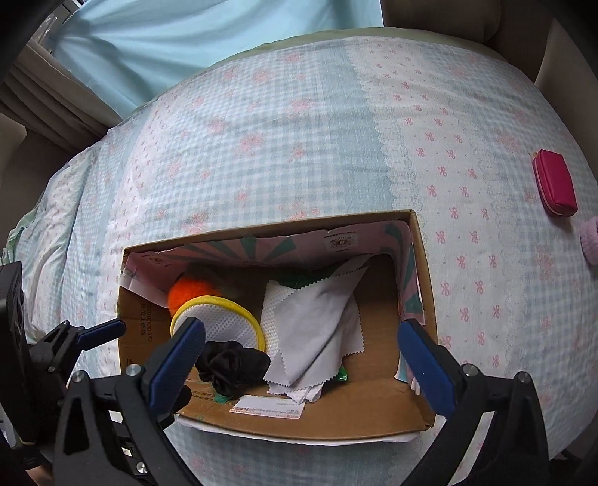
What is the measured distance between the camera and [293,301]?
21.0cm

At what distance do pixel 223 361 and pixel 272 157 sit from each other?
0.280 meters

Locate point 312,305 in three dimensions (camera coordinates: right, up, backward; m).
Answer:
(0.012, -0.044, -0.202)

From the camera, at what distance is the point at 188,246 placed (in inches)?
8.35

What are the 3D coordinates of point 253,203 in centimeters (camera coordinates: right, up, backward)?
(-6.3, 7.2, -30.9)

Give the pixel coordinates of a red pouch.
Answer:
(555, 183)

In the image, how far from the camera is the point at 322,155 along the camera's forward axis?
0.980 ft

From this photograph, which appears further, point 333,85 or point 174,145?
point 174,145

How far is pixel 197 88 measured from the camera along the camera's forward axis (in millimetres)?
450

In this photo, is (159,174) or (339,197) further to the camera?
(159,174)

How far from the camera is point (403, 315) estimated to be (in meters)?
0.199

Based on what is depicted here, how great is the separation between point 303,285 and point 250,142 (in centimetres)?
25.6

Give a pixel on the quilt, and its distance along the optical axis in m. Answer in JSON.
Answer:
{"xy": [299, 131], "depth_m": 0.319}

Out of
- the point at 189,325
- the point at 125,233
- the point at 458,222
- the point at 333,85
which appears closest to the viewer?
the point at 189,325

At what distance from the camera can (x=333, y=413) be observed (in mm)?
158

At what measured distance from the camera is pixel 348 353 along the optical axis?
0.224m

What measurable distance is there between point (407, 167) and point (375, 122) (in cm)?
9.3

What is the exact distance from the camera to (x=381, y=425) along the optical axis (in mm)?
128

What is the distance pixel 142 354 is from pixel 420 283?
1.023ft
